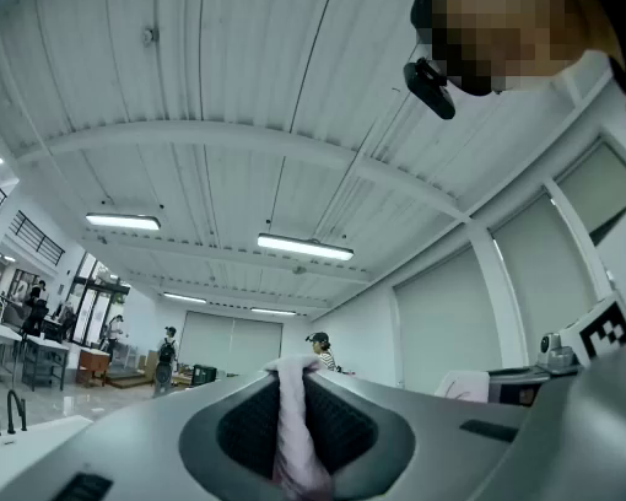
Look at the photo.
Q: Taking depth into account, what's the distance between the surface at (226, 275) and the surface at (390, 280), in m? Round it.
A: 3.22
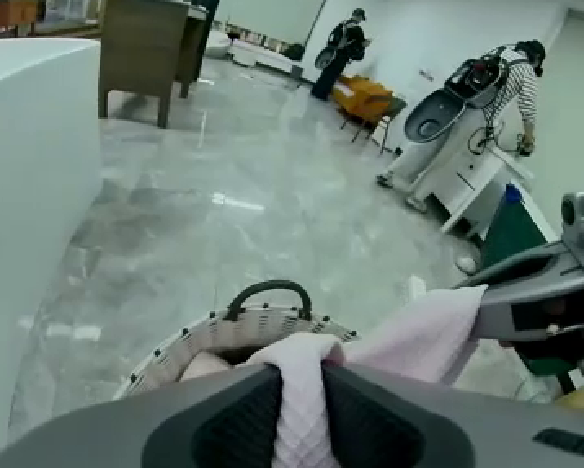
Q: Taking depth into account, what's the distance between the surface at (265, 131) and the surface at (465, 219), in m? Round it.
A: 1.96
